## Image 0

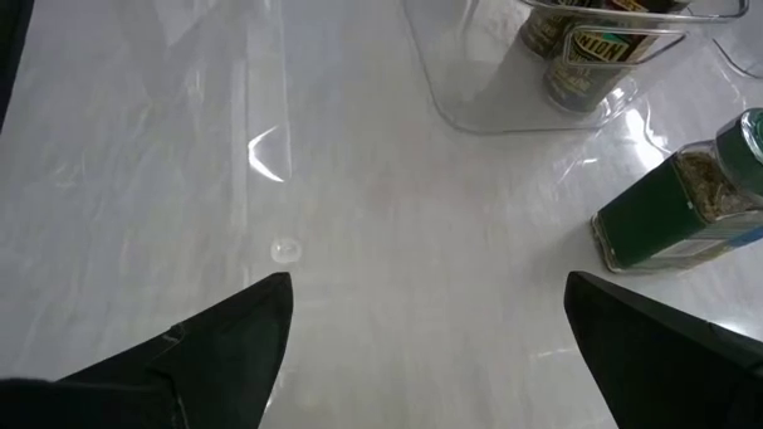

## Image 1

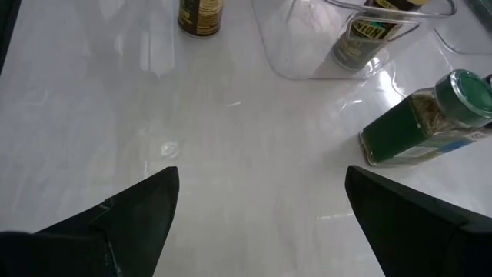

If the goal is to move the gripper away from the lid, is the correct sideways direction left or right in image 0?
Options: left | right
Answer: left
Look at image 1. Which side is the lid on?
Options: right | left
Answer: right
